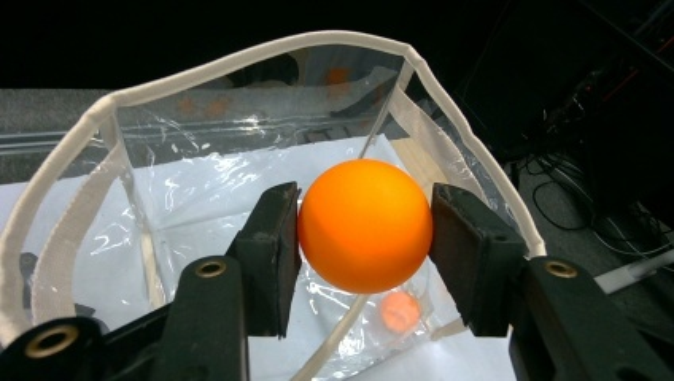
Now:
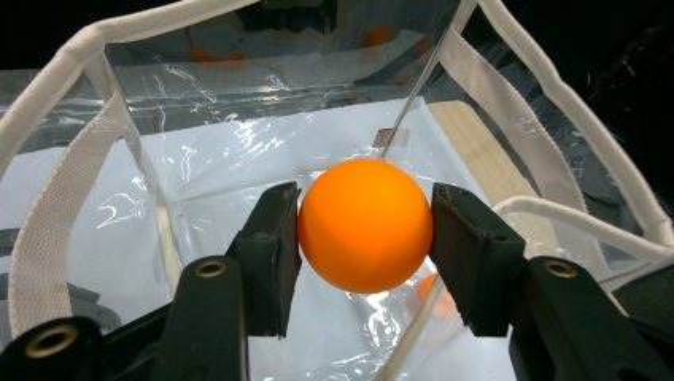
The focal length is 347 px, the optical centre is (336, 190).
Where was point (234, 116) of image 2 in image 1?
[215, 154]
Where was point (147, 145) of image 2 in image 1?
[137, 179]
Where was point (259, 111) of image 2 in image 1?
[237, 150]
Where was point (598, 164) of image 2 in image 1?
[503, 198]
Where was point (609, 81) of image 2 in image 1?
[564, 116]
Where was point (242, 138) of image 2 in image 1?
[221, 173]
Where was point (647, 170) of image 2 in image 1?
[601, 198]
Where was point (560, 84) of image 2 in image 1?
[472, 137]
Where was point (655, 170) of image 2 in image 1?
[607, 198]
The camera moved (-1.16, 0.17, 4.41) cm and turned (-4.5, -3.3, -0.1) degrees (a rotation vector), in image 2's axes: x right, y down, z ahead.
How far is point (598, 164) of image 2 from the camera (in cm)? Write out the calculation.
In image 1: (503, 198)
Lens distortion: small
Corrected for the turn = (503, 198) rotated by (4.5, 3.3, 0.1) degrees = (529, 171)
Shift in x = 529 - 598 = -69 px
Pixels from centre = 529 - 336 = 193 px
Depth = (focal length × move right - pixels from centre × move ahead) / shift = (347 × (-1.16) - 193 × 4.41) / (-69) = (-402.52 - 851.13) / (-69) = -1253.65 / (-69) = 18.2 cm
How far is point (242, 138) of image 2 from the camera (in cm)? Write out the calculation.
In image 1: (221, 173)
Lens distortion: small
Corrected for the turn = (221, 173) rotated by (4.5, 3.3, 0.1) degrees = (242, 146)
Shift in y = 146 - 138 = 8 px, too small to triangulate
Depth by eye ≈ 37.3 cm
